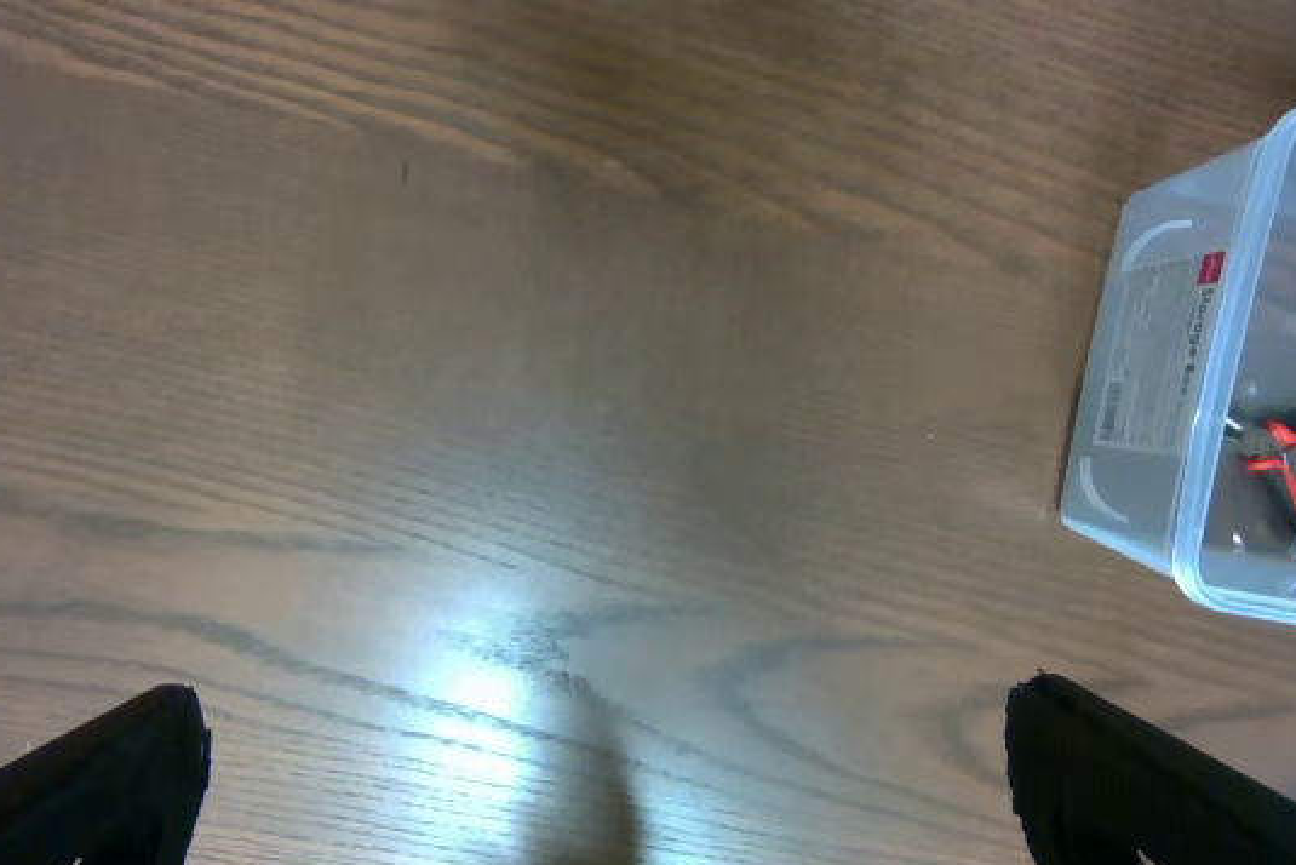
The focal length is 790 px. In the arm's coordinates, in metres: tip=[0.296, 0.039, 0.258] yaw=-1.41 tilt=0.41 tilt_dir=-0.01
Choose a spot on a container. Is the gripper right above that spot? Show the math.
Container: pixel (1260, 233)
Spot straight below the gripper: (587, 485)
Error right in the image ≈ 0.239 m
Error up in the image ≈ 0.103 m
Image right, in the arm's axes = (cos(yaw), sin(yaw)) = (cos(-1.41), sin(-1.41)) = (0.160, -0.987)
Image up, in the arm's axes = (-sin(yaw), cos(yaw)) = (0.987, 0.160)
Move = error right * image right + error up * image up = 0.239 * (0.160, -0.987) + 0.103 * (0.987, 0.160) = (0.140, -0.219) m
Goal = tip + move = (0.296, 0.039) + (0.140, -0.219) = (0.436, -0.180) m
Length of the move = sqrt(0.140^2 + (-0.219)^2) = 0.260 m
Lined up (within 0.02 m)? 0.260 >= 0.02, so no
